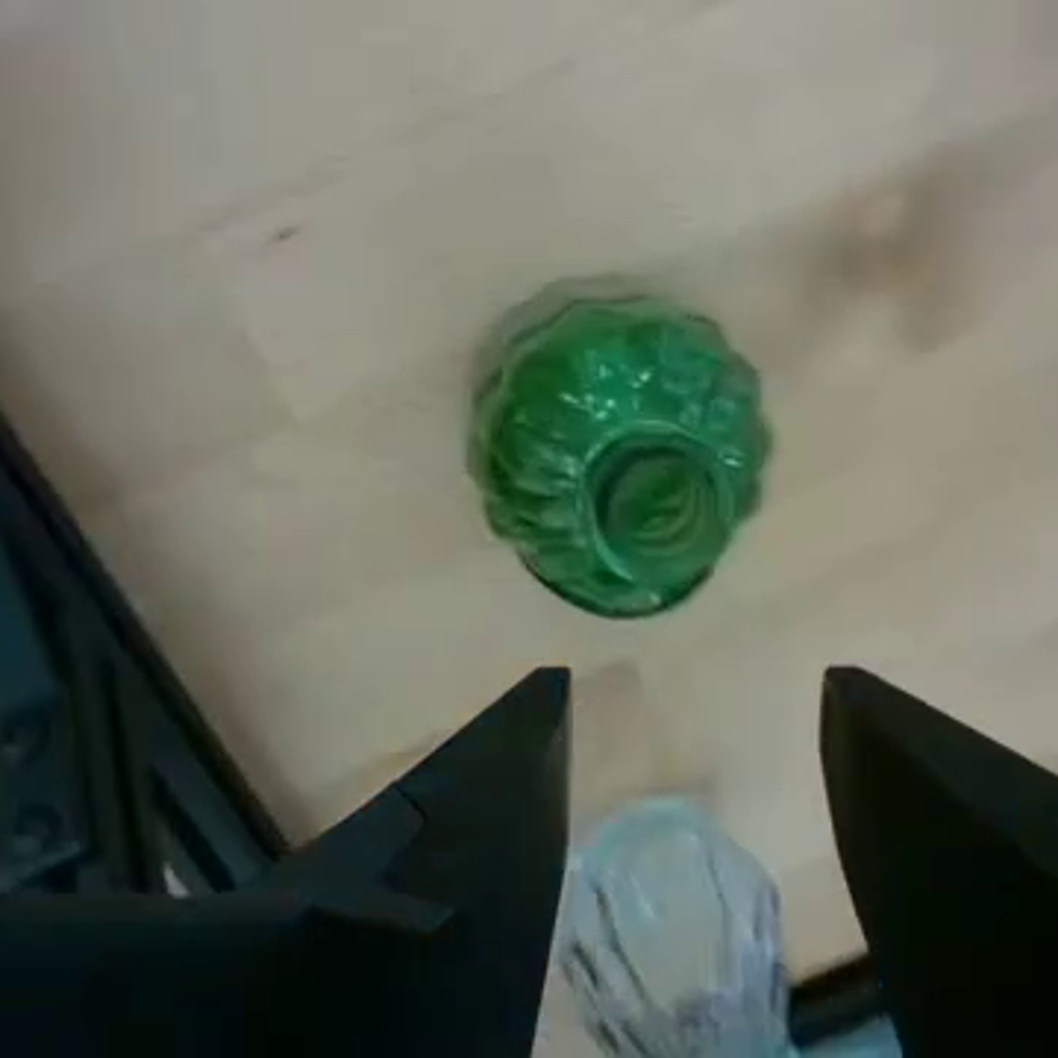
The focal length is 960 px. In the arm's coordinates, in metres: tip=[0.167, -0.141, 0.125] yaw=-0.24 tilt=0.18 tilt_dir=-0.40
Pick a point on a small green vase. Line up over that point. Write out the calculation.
Small green vase: at (624, 486)
Where the gripper would land: (585, 490)
Offset right in the picture ≈ 0.008 m
Offset up in the picture ≈ 0.001 m
Picture right, in the arm's axes = (cos(yaw), sin(yaw)) = (cos(-0.24), sin(-0.24)) = (0.971, -0.238)
Picture up, in the arm's axes = (-sin(yaw), cos(yaw)) = (0.238, 0.971)
Move = offset right × picture right + offset up × picture up = 0.008 × (0.971, -0.238) + 0.001 × (0.238, 0.971) = (0.008, -0.001) m
Goal = tip + move = (0.167, -0.141) + (0.008, -0.001) = (0.175, -0.142) m
Length of the move = √(0.008² + (-0.001)²) = 0.008 m
Lined up to begin with (within 0.02 m)? 0.008 < 0.02, so yes
